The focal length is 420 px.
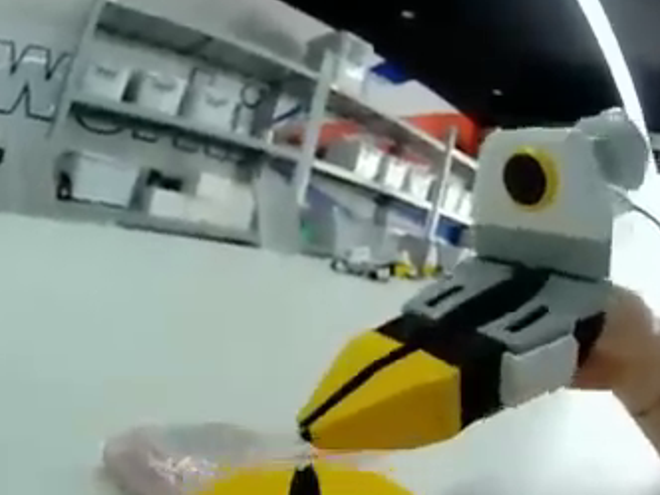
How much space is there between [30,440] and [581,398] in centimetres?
61.3

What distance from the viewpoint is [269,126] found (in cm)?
320.2

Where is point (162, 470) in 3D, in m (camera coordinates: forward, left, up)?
(0.156, 0.073, -0.097)

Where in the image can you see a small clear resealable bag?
(179,456)

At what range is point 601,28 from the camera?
7.185ft

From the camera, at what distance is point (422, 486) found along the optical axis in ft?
0.729

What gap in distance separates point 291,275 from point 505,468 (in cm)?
77.8

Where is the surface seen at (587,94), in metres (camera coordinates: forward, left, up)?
(3.791, -2.841, 1.728)

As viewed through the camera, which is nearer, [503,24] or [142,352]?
[142,352]

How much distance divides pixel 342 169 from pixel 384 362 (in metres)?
3.010

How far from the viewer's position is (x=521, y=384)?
5.91 inches

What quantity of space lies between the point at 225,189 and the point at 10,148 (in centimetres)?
156.7

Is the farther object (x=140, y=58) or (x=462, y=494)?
(x=140, y=58)

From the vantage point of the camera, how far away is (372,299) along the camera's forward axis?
91.5cm

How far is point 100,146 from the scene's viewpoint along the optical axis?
2560 mm

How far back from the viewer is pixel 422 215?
3.951 meters

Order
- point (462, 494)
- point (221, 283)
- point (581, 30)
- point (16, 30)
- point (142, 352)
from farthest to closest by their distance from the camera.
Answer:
point (581, 30) > point (16, 30) > point (221, 283) > point (142, 352) > point (462, 494)

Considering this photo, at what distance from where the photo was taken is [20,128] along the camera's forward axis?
87.87 inches
